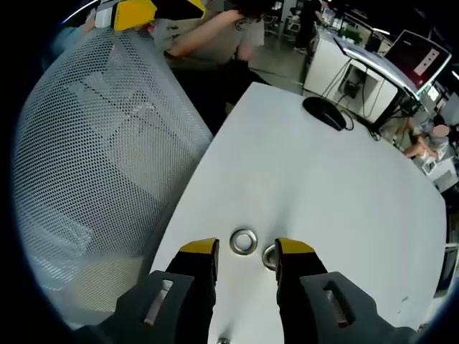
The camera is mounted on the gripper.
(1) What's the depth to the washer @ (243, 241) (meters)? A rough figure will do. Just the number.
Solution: 0.18
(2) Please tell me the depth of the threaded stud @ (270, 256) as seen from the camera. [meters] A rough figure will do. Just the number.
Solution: 0.17
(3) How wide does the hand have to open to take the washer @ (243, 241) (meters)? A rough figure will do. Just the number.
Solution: 0.04
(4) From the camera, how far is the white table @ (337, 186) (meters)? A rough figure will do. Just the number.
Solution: 0.22
